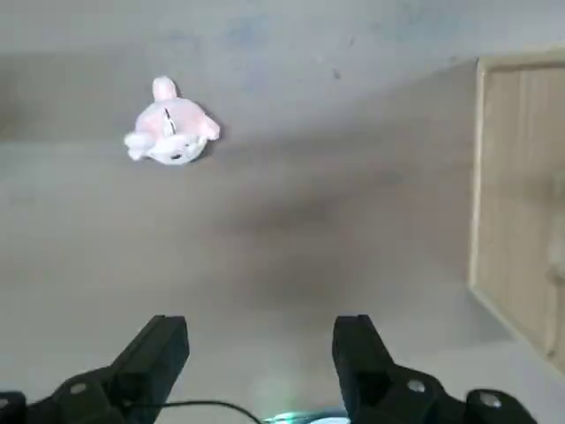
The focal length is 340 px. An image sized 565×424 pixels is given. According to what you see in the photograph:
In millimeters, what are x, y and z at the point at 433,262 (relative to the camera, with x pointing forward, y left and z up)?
(517, -226, -72)

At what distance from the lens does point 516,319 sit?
0.415 meters

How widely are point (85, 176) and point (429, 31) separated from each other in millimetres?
473

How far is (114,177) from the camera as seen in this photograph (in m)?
0.451

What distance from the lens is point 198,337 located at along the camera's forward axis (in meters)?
0.539

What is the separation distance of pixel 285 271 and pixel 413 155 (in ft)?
0.798

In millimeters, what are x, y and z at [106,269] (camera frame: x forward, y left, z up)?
(496, 261, -79)

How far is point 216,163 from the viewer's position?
0.451m

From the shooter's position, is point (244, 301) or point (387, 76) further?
point (244, 301)

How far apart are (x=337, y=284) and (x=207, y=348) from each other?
234mm

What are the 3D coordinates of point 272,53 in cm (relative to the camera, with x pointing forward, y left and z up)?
(41.0, 1.6, 19.6)

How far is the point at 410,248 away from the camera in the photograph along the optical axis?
507 millimetres

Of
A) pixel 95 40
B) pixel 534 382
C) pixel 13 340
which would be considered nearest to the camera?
pixel 95 40

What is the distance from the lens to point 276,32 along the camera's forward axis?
402mm

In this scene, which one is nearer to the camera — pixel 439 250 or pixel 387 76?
pixel 387 76

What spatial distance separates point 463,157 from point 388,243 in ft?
0.511

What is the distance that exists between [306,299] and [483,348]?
12.72 inches

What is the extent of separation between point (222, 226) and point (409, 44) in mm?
335

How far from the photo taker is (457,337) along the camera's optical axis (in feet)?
1.859

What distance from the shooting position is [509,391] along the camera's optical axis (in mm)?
612

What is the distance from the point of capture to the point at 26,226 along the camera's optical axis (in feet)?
1.538

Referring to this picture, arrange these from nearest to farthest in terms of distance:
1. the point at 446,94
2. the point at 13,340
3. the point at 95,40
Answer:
1. the point at 95,40
2. the point at 446,94
3. the point at 13,340

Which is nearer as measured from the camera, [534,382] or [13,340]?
[13,340]
